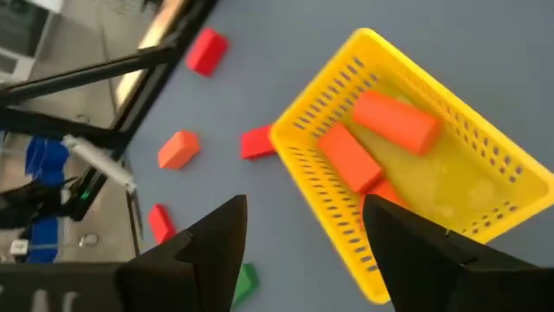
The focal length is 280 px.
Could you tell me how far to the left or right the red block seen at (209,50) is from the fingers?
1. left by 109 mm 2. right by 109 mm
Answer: 1.
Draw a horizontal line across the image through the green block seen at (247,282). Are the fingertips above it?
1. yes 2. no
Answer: 1.
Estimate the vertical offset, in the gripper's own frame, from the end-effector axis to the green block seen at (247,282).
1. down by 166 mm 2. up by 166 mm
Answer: 1.
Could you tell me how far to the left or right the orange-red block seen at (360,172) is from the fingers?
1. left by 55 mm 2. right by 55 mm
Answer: 2.
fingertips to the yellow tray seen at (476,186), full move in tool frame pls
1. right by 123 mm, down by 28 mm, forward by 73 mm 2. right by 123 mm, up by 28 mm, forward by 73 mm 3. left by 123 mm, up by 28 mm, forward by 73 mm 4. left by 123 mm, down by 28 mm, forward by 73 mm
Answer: 1.
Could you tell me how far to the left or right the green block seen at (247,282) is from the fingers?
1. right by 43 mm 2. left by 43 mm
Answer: 2.
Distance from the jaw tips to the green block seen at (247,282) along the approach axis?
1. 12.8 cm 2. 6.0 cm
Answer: 1.
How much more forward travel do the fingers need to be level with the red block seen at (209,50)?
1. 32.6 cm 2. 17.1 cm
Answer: 1.
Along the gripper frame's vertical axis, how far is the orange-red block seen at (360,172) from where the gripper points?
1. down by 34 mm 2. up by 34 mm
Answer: 1.
